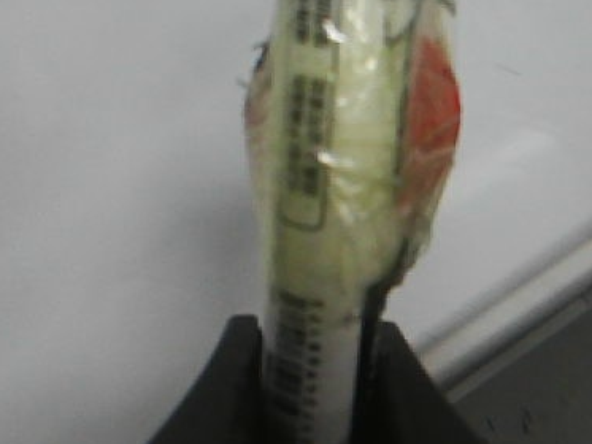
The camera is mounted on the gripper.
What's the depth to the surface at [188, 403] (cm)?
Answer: 9.0 centimeters
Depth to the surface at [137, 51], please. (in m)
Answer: 0.179 meters
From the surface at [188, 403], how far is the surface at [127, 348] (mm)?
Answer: 139 millimeters
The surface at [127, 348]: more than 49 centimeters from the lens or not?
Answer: No
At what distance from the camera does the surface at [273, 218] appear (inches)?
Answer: 3.5 inches
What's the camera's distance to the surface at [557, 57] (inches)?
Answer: 8.2 inches
